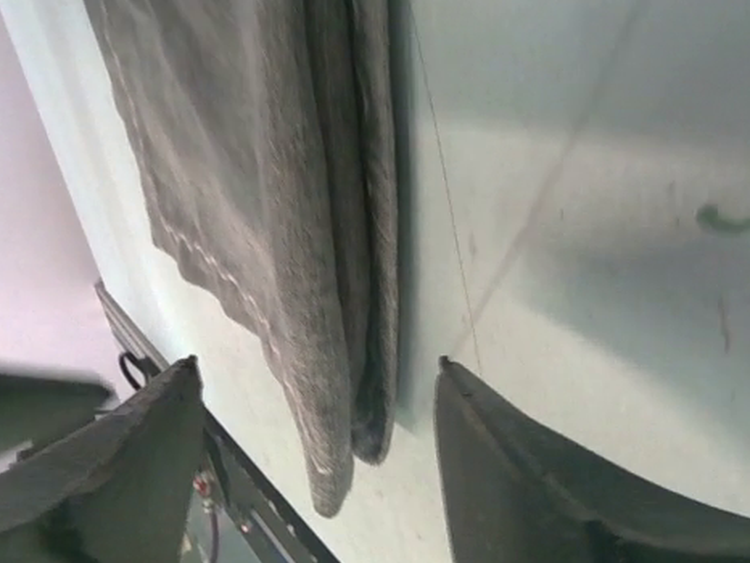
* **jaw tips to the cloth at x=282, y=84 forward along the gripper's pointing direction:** 6.1 centimeters
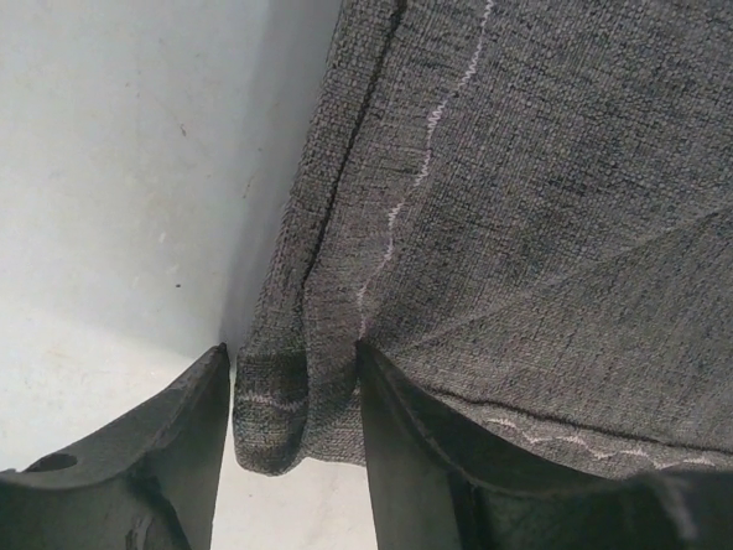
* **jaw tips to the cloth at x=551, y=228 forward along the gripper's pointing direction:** 1.5 centimeters
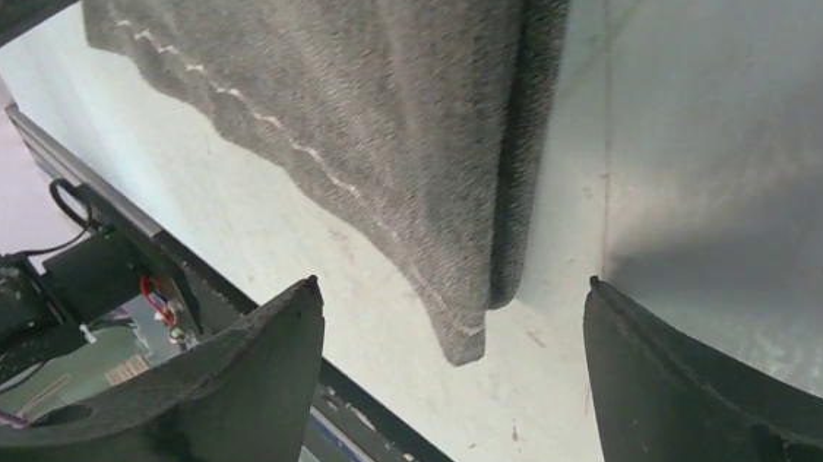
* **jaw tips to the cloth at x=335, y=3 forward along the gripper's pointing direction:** 6.1 centimeters
